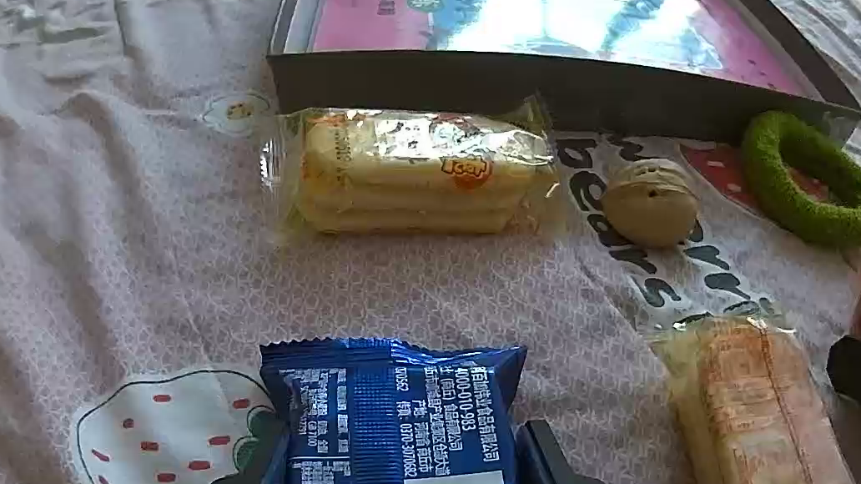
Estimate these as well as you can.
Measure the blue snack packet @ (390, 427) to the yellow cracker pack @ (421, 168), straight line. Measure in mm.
81 millimeters

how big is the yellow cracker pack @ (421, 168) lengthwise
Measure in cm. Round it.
9 centimeters

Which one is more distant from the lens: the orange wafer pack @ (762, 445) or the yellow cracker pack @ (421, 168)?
the yellow cracker pack

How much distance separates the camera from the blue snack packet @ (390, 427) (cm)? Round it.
11 centimeters

